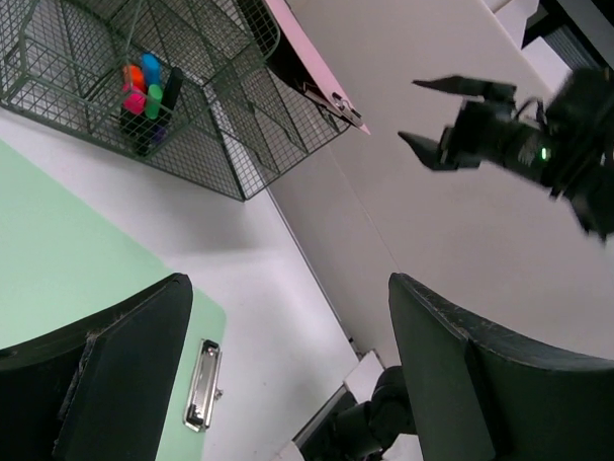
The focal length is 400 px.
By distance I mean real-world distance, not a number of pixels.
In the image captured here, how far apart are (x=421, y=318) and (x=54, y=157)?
0.424 meters

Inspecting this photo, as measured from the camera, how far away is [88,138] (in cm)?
45.6

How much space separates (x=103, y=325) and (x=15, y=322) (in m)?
0.259

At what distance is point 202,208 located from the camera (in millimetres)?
589

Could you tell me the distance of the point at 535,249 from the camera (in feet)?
2.326

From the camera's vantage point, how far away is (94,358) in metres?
0.080

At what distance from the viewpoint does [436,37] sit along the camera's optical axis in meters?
0.763

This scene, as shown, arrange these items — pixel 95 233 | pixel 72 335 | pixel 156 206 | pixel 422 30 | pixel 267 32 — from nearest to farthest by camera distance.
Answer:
pixel 72 335 → pixel 95 233 → pixel 267 32 → pixel 156 206 → pixel 422 30

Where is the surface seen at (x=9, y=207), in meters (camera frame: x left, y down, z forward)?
(0.252, -0.020, 0.331)

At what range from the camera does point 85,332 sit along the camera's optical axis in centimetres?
8.7

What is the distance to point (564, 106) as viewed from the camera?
15.87 inches

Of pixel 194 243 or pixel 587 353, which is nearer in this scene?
pixel 194 243

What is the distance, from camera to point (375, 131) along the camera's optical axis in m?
0.813

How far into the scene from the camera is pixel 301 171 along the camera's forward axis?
2.882 ft

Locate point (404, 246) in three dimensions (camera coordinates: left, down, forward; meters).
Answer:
(-0.195, 0.033, 0.799)

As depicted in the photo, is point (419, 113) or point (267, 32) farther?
point (419, 113)

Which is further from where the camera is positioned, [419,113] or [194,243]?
[419,113]

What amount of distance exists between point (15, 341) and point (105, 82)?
0.316 m

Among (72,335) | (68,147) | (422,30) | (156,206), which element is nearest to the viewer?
(72,335)

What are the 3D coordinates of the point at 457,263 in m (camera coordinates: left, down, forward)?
(-0.290, 0.064, 0.761)

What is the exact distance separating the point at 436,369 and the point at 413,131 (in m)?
0.747

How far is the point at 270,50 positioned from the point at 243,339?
1.151ft

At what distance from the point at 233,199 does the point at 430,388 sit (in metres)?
0.617
